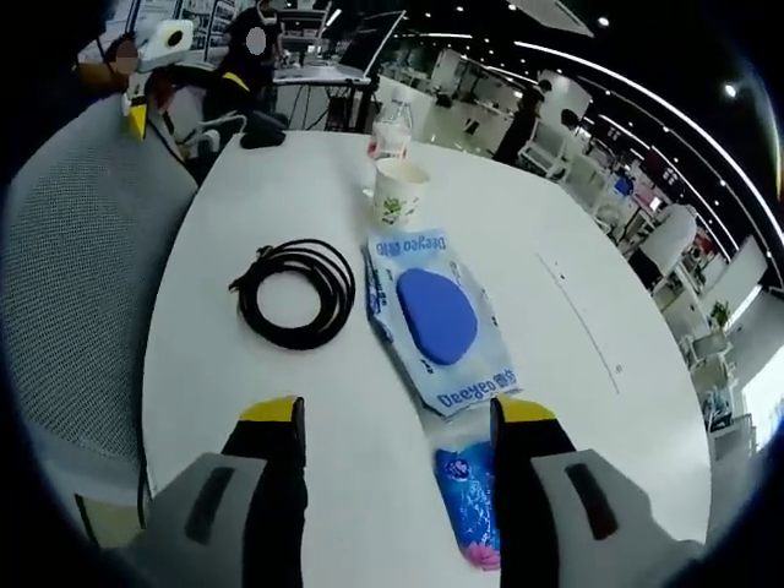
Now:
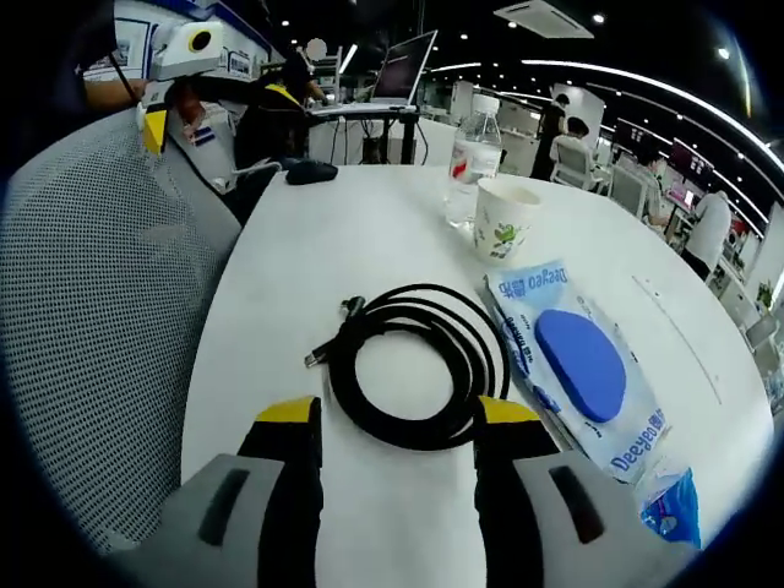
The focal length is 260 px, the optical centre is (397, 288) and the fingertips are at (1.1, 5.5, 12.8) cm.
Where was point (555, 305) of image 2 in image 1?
[424, 266]
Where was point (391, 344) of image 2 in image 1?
[283, 279]
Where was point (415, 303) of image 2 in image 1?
[305, 252]
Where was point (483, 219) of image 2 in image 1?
[377, 191]
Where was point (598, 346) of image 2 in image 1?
[455, 304]
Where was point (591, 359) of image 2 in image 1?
[441, 312]
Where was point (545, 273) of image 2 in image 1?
[422, 239]
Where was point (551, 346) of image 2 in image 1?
[406, 295]
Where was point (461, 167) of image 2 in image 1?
[373, 146]
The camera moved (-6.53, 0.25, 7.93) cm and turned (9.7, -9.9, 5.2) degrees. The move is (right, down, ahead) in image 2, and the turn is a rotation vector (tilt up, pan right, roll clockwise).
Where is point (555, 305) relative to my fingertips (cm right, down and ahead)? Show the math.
Same point in image 1: (424, 266)
Lens distortion: too large to triangulate
Estimated depth ≈ 21.2 cm
Right of the camera ≈ 14.9 cm
Down from the camera ≈ 1.6 cm
Offset = (right, down, depth) − fingertips = (14.9, 1.6, 21.2) − (1.1, 5.5, 12.8) = (13.8, -3.9, 8.4) cm
Between the fingers? no
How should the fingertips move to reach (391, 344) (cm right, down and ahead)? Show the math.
Same point in image 1: (283, 279)
Lens distortion: too large to triangulate
Estimated depth ≈ 18.2 cm
Right of the camera = (x − centre x) × depth ÷ focal length = (391 − 397) × 18.2 ÷ 260 = -0.4 cm
Down from the camera = (y − centre y) × depth ÷ focal length = (344 − 288) × 18.2 ÷ 260 = 3.9 cm
Offset = (right, down, depth) − fingertips = (-0.4, 3.9, 18.2) − (1.1, 5.5, 12.8) = (-1.5, -1.6, 5.4) cm
Between the fingers? no
